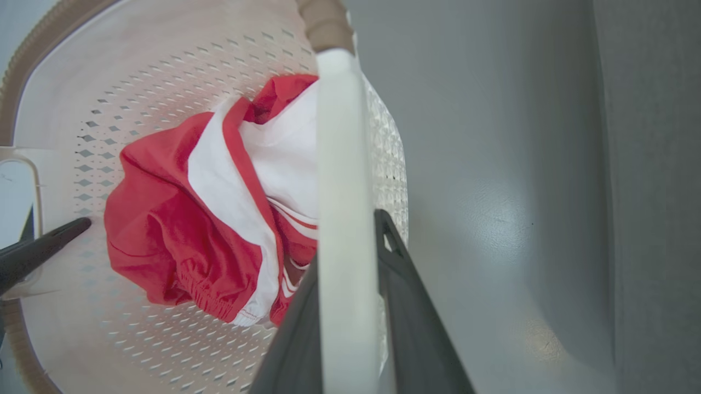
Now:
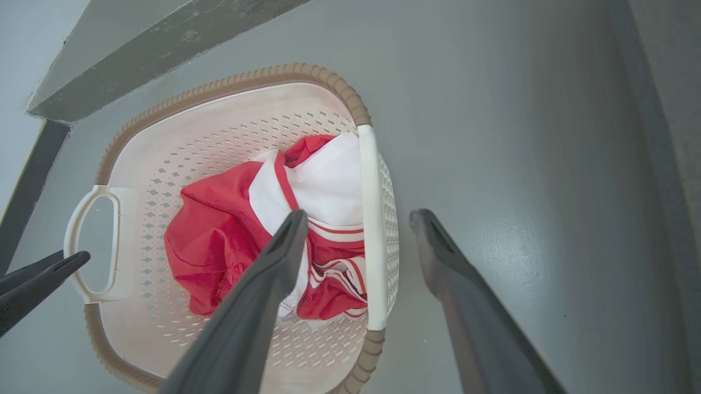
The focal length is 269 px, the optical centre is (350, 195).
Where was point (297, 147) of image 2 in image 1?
[267, 93]
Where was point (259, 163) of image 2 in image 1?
[209, 118]
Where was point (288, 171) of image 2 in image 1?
[248, 131]
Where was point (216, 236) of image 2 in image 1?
[153, 221]
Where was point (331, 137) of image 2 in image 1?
[312, 78]
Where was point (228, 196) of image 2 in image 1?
[166, 166]
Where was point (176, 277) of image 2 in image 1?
[116, 268]
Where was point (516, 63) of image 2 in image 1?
out of view
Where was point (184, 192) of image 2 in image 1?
[124, 154]
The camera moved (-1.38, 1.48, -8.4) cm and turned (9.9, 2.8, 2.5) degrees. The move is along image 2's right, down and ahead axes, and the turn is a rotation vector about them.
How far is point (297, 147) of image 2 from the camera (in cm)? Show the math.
Match in image 1: (267, 93)
Lens distortion: small
With the camera's turn undone = (267, 93) rotated by (-9.9, -2.8, -2.5) degrees = (253, 146)
Parallax in x = 253 - 297 = -44 px
Pixels from centre = 253 - 350 = -97 px
Depth = (focal length * move right - pixels from centre * move ahead) / parallax = (269 * (-1.38) - (-97) * (-8.4)) / (-44) = (-371.22 - 814.8) / (-44) = -1186.02 / (-44) = 27.0 cm
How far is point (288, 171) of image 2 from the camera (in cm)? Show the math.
Match in image 1: (248, 131)
Lens distortion: small
With the camera's turn undone = (248, 131) rotated by (-9.9, -2.8, -2.5) degrees = (234, 183)
Parallax in x = 234 - 288 = -54 px
Pixels from centre = 234 - 350 = -116 px
Depth = (focal length * move right - pixels from centre * move ahead) / parallax = (269 * (-1.38) - (-116) * (-8.4)) / (-54) = (-371.22 - 974.4) / (-54) = -1345.62 / (-54) = 24.9 cm
